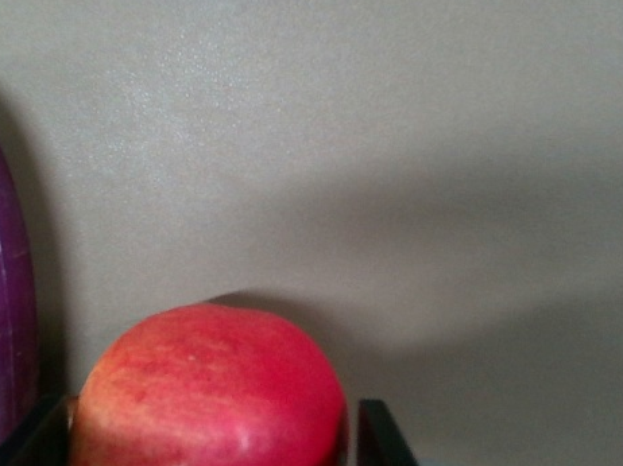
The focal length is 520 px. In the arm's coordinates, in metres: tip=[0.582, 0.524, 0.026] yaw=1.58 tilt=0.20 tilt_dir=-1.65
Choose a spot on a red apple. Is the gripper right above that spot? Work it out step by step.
Red apple: at (208, 416)
Spot straight below the gripper: (218, 412)
Error right in the picture ≈ 0.006 m
Error up in the picture ≈ 0.015 m
Picture right, in the arm's axes = (cos(yaw), sin(yaw)) = (cos(1.58), sin(1.58)) = (-0.009, 1.000)
Picture up, in the arm's axes = (-sin(yaw), cos(yaw)) = (-1.000, -0.009)
Move = error right × picture right + error up × picture up = 0.006 × (-0.009, 1.000) + 0.015 × (-1.000, -0.009) = (-0.015, 0.006) m
New position = tip + move = (0.582, 0.524) + (-0.015, 0.006) = (0.567, 0.530) m
Distance to move = √((-0.015)² + 0.006²) = 0.016 m
Lined up (within 0.02 m)? 0.016 < 0.02, so yes
